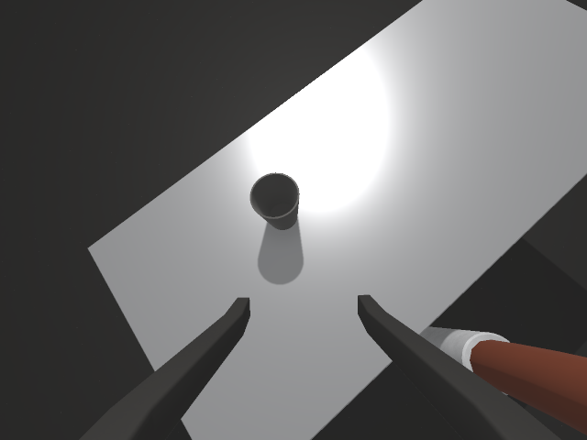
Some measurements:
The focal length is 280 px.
What's the z-distance of the cup at pixel (276, 200) from the camera in meters? -> 0.56
What's the distance between the surface at (89, 282) and the cup at pixel (276, 200) in meters? -> 1.28
Depth estimate for the surface at (89, 282), please. [meters] -> 1.35
